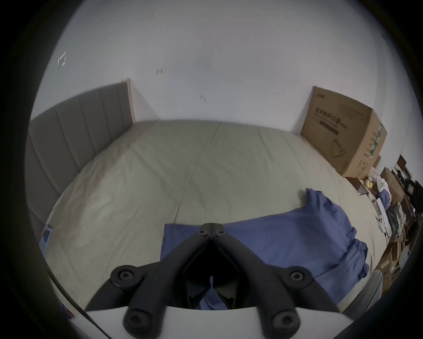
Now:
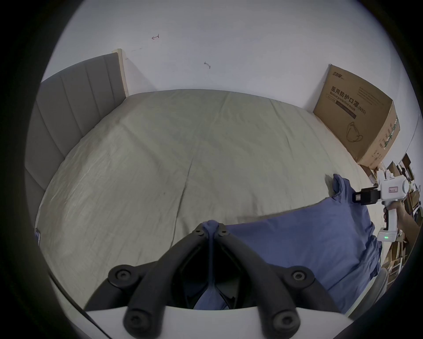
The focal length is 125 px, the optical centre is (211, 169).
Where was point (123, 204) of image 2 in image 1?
[137, 208]
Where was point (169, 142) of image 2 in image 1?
[171, 167]
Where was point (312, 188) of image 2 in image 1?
[283, 200]
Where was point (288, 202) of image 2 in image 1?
[258, 210]
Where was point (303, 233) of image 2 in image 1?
[269, 233]
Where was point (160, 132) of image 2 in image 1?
[164, 158]
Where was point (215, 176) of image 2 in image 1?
[203, 191]
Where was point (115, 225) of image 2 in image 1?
[130, 222]
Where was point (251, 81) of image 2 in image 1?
[241, 111]
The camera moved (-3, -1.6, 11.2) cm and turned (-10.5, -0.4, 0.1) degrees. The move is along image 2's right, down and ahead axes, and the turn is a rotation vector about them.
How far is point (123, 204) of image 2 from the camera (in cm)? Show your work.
In image 1: (137, 208)
Lens distortion: too large to triangulate
Depth ≈ 20.5 cm
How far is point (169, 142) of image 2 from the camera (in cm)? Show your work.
In image 1: (171, 167)
Lens distortion: small
Corrected for the turn = (171, 167) rotated by (10.5, 0.4, -0.1) degrees = (171, 144)
Parallax in x = 171 - 169 = 2 px, too small to triangulate
Depth ≈ 32.7 cm
